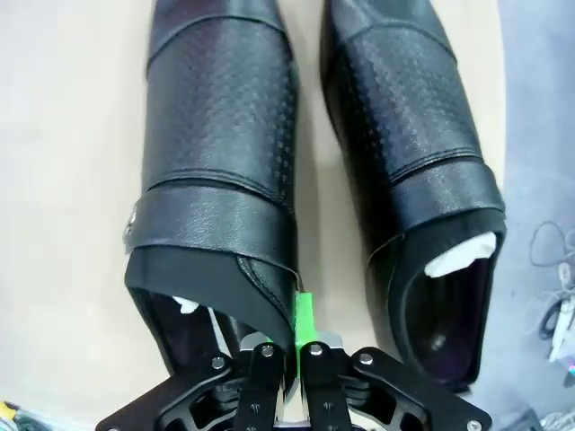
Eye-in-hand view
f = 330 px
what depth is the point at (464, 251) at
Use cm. The z-distance from the camera to the point at (464, 251) is 14.0 cm.
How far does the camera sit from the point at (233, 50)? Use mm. Looking through the camera, the point at (233, 50) is about 134 mm away.
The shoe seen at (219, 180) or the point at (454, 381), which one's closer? Looking at the point at (454, 381) and the shoe seen at (219, 180), the camera sits closer to the shoe seen at (219, 180).
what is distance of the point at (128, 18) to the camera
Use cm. The point at (128, 18) has a depth from the camera of 16.8 cm.
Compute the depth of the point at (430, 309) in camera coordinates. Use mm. The depth of the point at (430, 309) is 175 mm.
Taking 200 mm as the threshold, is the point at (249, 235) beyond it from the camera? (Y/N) N.
